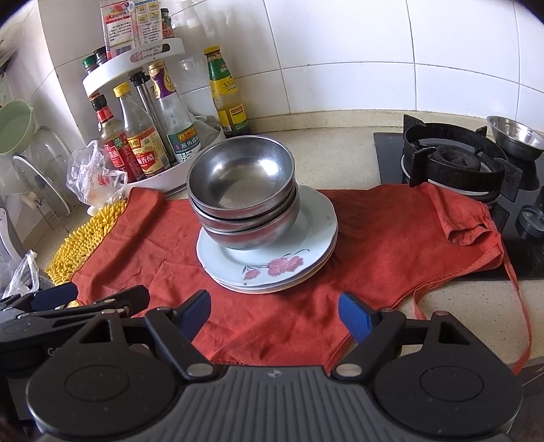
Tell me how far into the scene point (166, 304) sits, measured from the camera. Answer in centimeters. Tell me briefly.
It's about 29.0 centimetres away.
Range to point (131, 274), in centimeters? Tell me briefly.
Depth: 35.0 centimetres.
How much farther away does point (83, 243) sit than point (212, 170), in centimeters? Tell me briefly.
15.6 centimetres, approximately.
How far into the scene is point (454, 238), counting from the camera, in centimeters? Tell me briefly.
About 25.1 centimetres from the camera.
